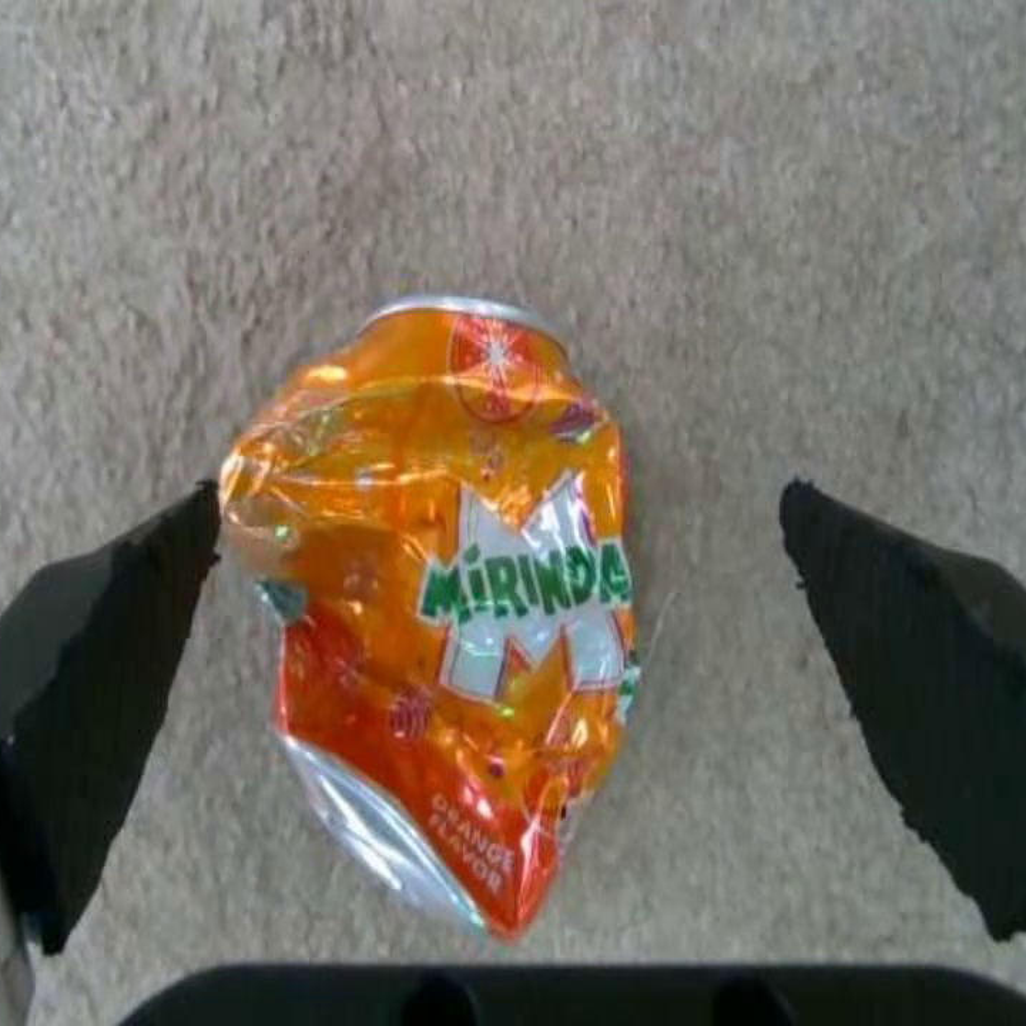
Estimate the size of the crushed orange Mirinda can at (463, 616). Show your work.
True size ≈ 7.0 cm
Opposite edges: (284, 630), (632, 603)
Size in pixels = √((632 - 284)² + (630 - 603)²) = 349 px
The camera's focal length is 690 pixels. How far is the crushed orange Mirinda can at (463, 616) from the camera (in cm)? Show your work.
Depth = focal length · true size / size in pixels = 690 · 7.0 / 349 = 13.8 cm
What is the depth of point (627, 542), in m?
0.17
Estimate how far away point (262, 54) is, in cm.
18.5
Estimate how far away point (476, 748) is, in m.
0.13
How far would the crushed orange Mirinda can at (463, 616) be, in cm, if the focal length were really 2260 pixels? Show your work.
Depth = focal length · true size / size in pixels = 2260 · 7.0 / 349 = 45.3 cm
